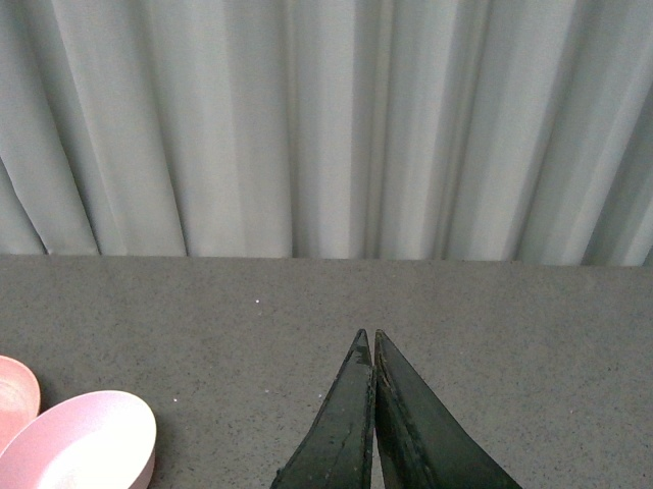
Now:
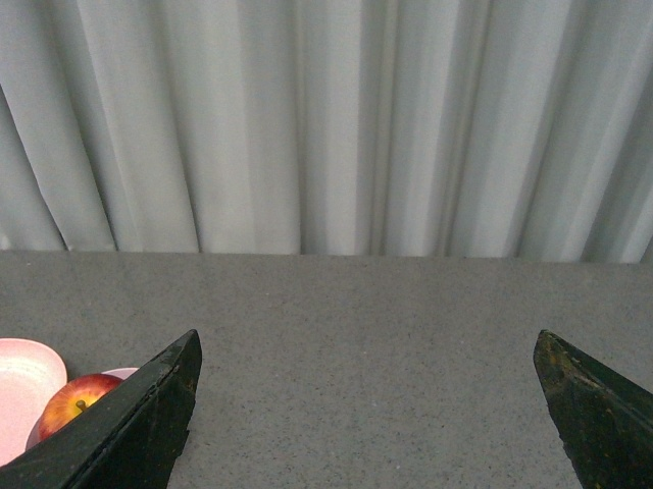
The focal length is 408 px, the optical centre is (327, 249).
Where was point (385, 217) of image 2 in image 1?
[380, 219]
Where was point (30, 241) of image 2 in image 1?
[7, 245]
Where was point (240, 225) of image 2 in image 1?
[229, 228]
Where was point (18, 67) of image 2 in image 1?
out of view
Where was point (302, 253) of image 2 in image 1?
[294, 256]
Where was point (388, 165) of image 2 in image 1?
[383, 165]
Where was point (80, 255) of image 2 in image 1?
[60, 259]
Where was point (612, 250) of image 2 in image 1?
[614, 252]
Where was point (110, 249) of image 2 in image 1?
[92, 252]
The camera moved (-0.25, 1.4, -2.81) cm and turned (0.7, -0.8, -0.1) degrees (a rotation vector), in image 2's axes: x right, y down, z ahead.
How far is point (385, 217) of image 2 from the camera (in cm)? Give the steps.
Match in image 1: (380, 219)
Lens distortion: small
Corrected for the turn = (380, 219) rotated by (-0.7, 0.8, 0.1) degrees = (386, 224)
Parallax in y = 224 - 217 = 7 px, too small to triangulate
Estimated depth ≈ 71.3 cm
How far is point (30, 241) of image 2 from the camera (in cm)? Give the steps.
Match in image 1: (7, 245)
Lens distortion: small
Corrected for the turn = (7, 245) rotated by (-0.7, 0.8, 0.1) degrees = (16, 249)
Parallax in x = 16 - 30 = -14 px
Pixels from centre = 16 - 327 = -311 px
Depth = (focal length · move right - pixels from centre · move ahead) / parallax = (408 · (-0.25) - (-311) · (-2.81)) / (-14) = (-102 - 873.91) / (-14) = -975.91 / (-14) = 69.7 cm
